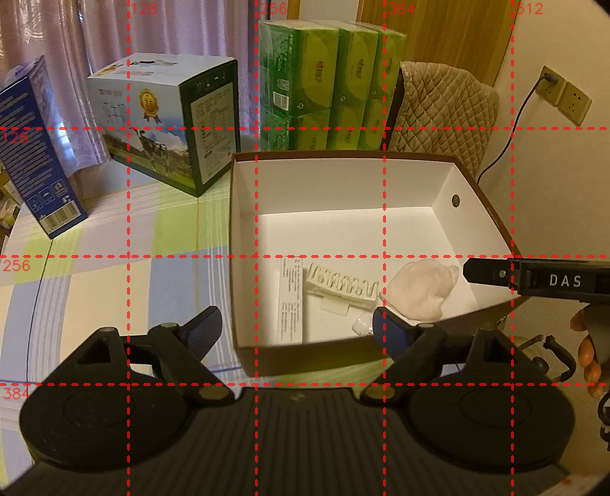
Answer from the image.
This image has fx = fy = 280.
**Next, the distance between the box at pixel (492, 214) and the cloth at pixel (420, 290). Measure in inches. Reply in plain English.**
Between the box at pixel (492, 214) and the cloth at pixel (420, 290), the distance is 6.0 in.

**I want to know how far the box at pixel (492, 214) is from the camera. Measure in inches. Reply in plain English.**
The box at pixel (492, 214) has a depth from the camera of 12.9 in.

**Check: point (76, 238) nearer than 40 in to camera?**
yep

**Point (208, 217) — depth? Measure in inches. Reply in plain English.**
In this image, the depth of point (208, 217) is roughly 16.9 in.

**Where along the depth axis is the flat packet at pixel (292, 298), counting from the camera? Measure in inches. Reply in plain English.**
The camera is separated from the flat packet at pixel (292, 298) by 12.4 in.

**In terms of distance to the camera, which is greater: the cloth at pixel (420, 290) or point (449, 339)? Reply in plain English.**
Checking the cloth at pixel (420, 290) against point (449, 339), the farther from the camera turns out to be the cloth at pixel (420, 290).

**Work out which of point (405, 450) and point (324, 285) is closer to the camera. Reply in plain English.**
Between point (405, 450) and point (324, 285), the one closer to the camera is point (405, 450).

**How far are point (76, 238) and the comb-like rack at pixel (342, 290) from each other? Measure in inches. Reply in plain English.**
The straight-line distance between point (76, 238) and the comb-like rack at pixel (342, 290) is 17.2 in.

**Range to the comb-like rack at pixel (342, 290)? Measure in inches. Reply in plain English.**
The range from the camera to the comb-like rack at pixel (342, 290) is 12.6 in.

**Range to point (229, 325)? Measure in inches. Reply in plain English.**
The photo places point (229, 325) at a depth of 12.9 in.

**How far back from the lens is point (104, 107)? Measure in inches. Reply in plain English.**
In camera coordinates, point (104, 107) has a depth of 15.4 in.

